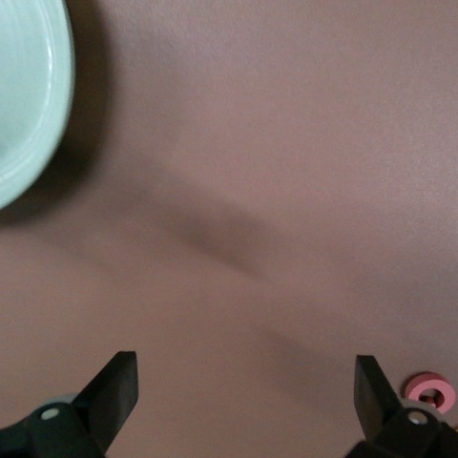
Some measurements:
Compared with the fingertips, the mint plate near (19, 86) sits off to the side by 5.2 inches left.
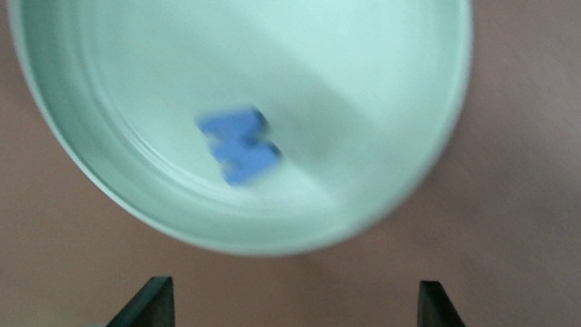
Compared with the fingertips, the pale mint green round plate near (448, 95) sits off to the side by 2.4 inches right.
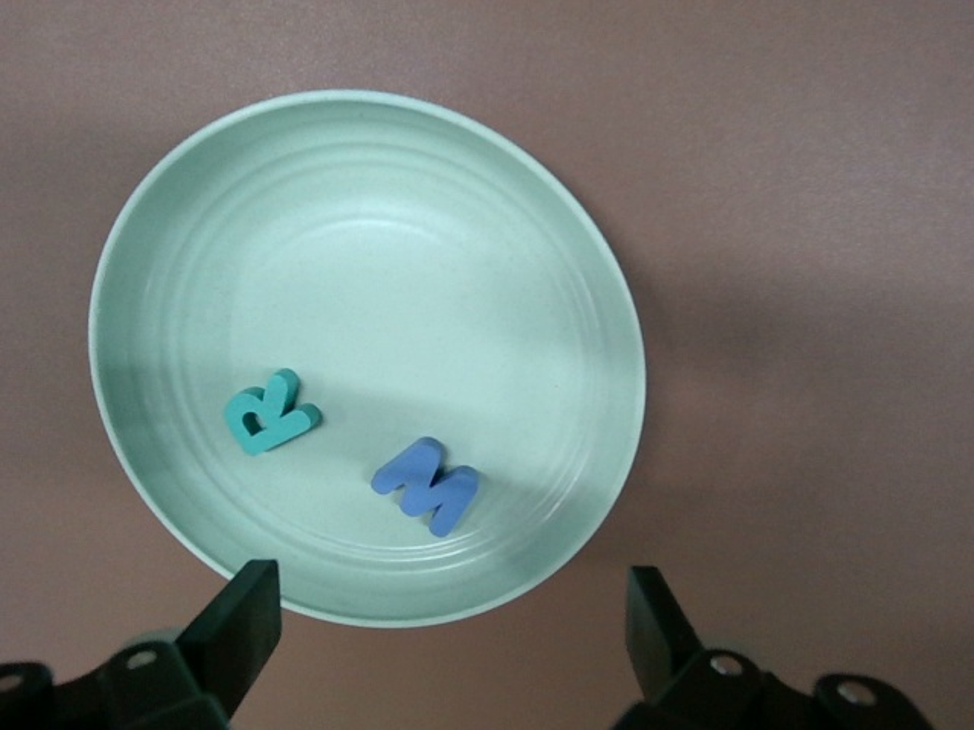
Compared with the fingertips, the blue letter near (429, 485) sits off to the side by 0.6 inches left.
